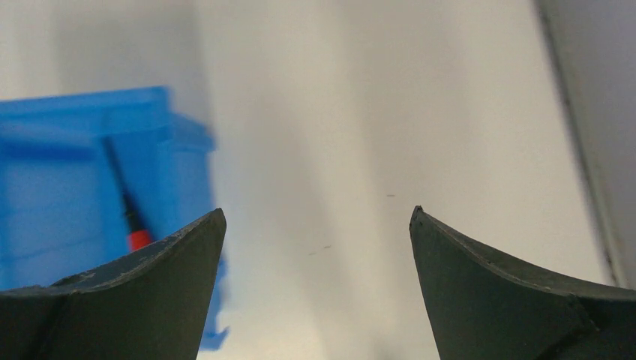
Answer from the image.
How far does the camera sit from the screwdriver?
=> roughly 34.3 centimetres
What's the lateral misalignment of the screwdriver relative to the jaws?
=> left 19.1 centimetres
